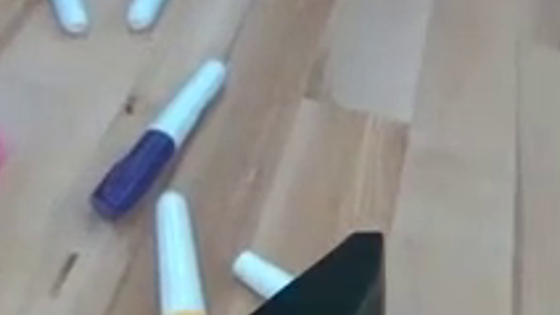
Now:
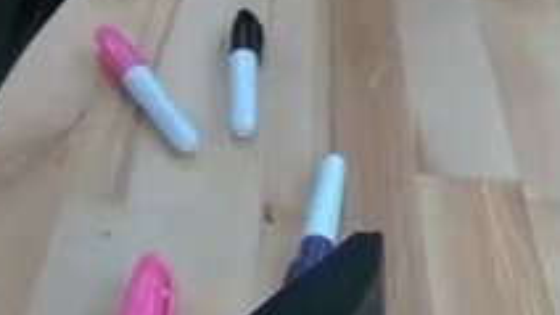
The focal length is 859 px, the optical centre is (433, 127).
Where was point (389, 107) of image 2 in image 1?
[303, 29]
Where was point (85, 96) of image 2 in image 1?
out of view
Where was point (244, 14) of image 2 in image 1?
out of view
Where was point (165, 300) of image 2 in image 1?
out of view
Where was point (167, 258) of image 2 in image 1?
out of view
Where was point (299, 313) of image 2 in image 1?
on the gripper
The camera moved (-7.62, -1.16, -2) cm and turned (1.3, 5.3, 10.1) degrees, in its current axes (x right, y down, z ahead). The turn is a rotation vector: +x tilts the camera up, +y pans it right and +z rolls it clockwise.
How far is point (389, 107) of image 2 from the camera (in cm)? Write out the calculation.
Match in image 1: (303, 29)
Lens distortion: small
Corrected for the turn = (303, 29) rotated by (-1.3, -5.3, -10.1) degrees = (207, 79)
Shift in x = 207 - 389 = -182 px
Pixels from centre = 207 - 433 = -226 px
Depth = (focal length · move right - pixels from centre · move ahead) / shift = (859 · (-7.62) - (-226) · (-2)) / (-182) = (-6545.58 - 452) / (-182) = -6997.58 / (-182) = 38.4 cm
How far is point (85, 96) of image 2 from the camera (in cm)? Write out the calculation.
Match in image 1: out of view, so can't triangulate
Depth ≈ 35.7 cm
